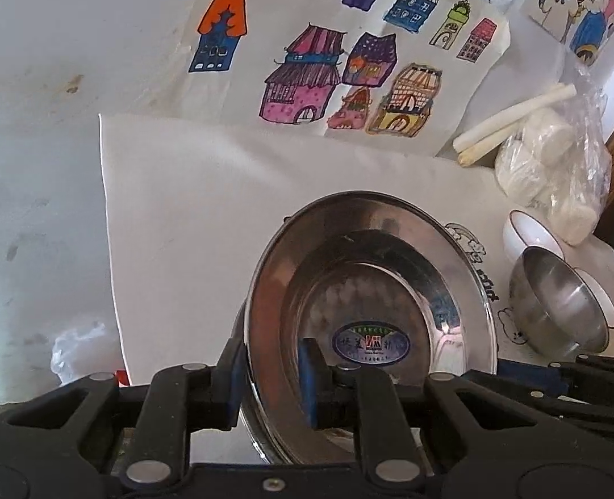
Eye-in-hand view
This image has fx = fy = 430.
What's the range from the camera to the spot at (378, 479)? Tell me briefly. Somewhere near 5.8 cm.
Next, the distance between the spot at (346, 55) and the spot at (410, 187). Tell me briefly. The distance is about 15.9 cm.
what depth is the spot at (0, 274) at
Tell me briefly. About 41.3 cm from the camera.
At what distance from the camera does the spot at (155, 394) appear? Tell me briefly. Depth: 8.3 cm.
camera to the spot at (212, 200) longer than camera to the spot at (346, 55)? No.
Is the spot at (410, 187) out past 20 cm from the camera? Yes.
